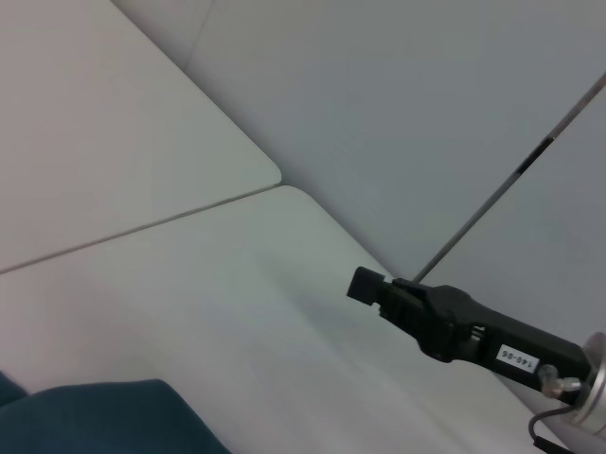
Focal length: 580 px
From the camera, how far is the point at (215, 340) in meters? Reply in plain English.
Close to 0.431 m.
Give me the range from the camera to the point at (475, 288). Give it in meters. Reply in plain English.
Roughly 0.572 m from the viewpoint.
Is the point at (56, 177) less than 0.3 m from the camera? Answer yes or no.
no
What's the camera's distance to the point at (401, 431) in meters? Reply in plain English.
0.458 m, roughly.
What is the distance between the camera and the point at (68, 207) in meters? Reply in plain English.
Somewhere near 0.456 m.
